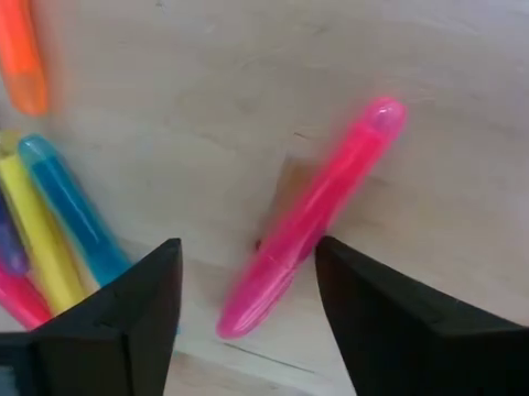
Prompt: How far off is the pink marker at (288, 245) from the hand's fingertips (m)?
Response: 0.013 metres

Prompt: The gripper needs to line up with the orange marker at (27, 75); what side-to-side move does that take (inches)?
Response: 2.5 inches to the left

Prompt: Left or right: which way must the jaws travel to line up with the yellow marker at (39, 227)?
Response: left

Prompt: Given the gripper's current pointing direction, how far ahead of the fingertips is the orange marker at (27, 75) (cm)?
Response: 0.6 centimetres

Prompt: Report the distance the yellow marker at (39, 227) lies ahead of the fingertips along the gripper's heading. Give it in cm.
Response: 1.1 centimetres

